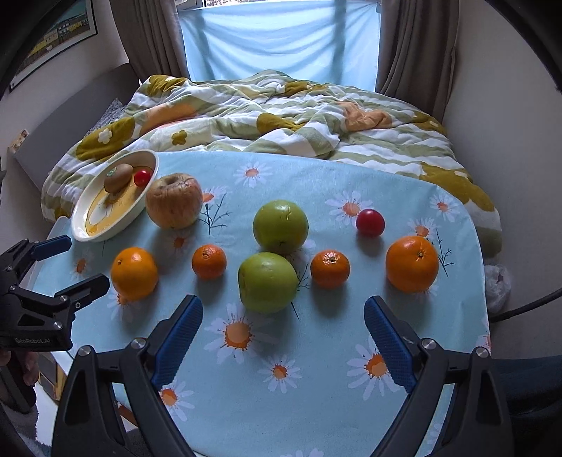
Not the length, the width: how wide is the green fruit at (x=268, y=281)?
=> That'd be about 0.049 m.
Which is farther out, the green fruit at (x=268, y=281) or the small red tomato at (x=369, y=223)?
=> It would be the small red tomato.
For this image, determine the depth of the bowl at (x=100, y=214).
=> I'd say 0.274 m.
